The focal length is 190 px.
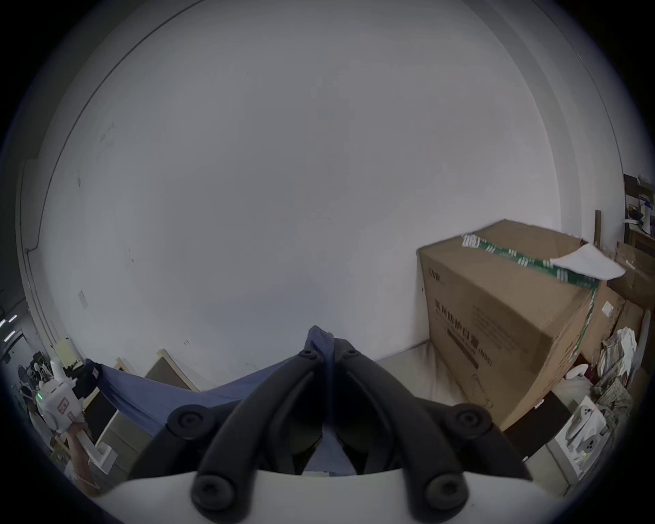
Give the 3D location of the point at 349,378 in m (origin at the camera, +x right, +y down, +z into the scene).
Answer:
(0.009, 0.050, 0.073)

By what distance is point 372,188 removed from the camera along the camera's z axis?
2.194 ft

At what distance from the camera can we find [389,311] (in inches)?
32.18

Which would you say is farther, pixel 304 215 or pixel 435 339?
pixel 435 339

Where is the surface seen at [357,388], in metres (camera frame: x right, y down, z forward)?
(0.012, 0.051, 0.067)

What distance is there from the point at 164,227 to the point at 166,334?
0.64m

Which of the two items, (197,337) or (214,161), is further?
(197,337)

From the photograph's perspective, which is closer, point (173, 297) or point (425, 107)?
point (425, 107)

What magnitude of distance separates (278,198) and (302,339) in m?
0.61

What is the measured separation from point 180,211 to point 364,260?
804mm

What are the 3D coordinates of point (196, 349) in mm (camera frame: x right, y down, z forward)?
(-728, 485, 849)

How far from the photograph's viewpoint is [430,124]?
0.59 metres

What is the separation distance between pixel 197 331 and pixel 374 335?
888mm

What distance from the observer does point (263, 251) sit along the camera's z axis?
72.0cm

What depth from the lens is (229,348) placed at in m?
0.84

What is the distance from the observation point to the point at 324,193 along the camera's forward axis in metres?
0.67

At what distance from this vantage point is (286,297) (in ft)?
2.55

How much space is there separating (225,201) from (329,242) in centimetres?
43.3

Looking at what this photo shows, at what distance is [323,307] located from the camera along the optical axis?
79.5cm

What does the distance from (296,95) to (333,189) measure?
41.3cm

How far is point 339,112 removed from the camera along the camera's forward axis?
0.58 m
